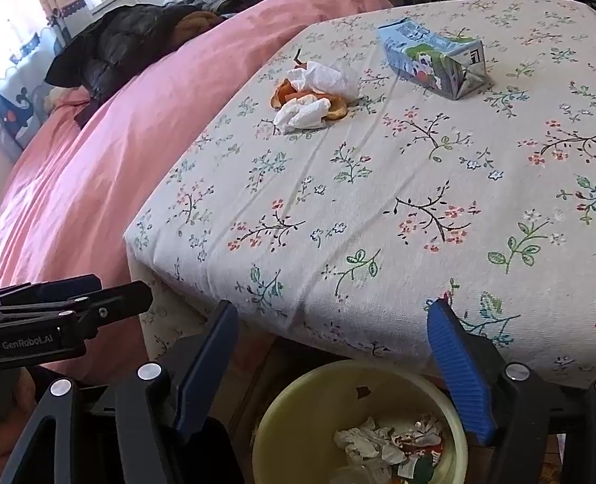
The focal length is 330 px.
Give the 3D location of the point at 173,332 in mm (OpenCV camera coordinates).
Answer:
(-151, 110, 372)

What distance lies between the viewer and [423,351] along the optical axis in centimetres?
16.3

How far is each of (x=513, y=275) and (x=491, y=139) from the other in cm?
11.0

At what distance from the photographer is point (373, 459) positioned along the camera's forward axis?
389 millimetres

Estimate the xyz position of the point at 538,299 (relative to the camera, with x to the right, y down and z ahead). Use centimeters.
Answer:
(11.0, 2.9, 12.3)

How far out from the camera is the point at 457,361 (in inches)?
3.18

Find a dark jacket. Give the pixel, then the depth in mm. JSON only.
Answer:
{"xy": [128, 42], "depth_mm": 793}

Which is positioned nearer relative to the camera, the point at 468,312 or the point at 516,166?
the point at 468,312

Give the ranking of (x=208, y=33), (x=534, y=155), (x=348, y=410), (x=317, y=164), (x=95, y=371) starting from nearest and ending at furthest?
(x=534, y=155) < (x=317, y=164) < (x=95, y=371) < (x=348, y=410) < (x=208, y=33)

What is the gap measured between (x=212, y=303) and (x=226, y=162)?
14.2 centimetres

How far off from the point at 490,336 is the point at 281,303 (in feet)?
0.408

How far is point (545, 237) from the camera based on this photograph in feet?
0.450

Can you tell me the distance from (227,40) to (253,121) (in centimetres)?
29.2

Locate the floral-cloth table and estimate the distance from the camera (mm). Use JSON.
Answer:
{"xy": [440, 192], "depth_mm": 190}

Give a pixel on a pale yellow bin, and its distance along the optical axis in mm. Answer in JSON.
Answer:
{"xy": [290, 478], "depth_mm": 314}

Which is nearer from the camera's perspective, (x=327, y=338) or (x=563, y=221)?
(x=563, y=221)

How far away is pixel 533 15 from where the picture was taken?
0.887 ft

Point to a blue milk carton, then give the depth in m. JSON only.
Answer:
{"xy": [433, 58], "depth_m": 0.223}

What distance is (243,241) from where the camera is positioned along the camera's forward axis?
239 millimetres

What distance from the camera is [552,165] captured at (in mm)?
158

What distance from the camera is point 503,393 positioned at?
64 millimetres
